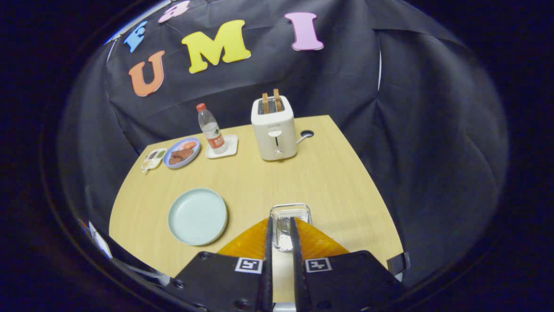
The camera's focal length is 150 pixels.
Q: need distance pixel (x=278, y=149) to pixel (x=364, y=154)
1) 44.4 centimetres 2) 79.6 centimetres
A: 2)
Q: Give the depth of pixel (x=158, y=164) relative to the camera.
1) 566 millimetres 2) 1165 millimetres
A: 1)
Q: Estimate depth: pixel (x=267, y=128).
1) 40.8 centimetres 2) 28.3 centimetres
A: 1)
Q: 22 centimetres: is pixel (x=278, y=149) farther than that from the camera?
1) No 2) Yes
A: 2)
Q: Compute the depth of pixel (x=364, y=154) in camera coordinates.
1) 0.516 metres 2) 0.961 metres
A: 2)
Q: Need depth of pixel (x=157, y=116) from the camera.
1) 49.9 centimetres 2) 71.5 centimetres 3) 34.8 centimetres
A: 2)
